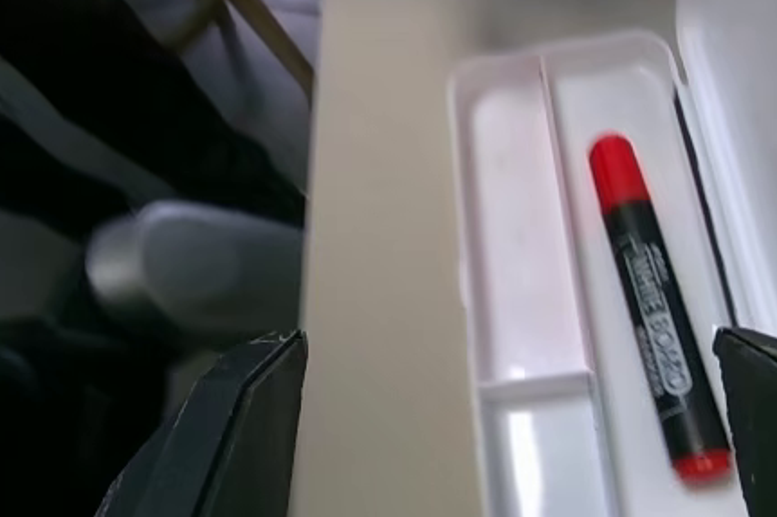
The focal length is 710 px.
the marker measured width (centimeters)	1.6
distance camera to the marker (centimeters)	20.5
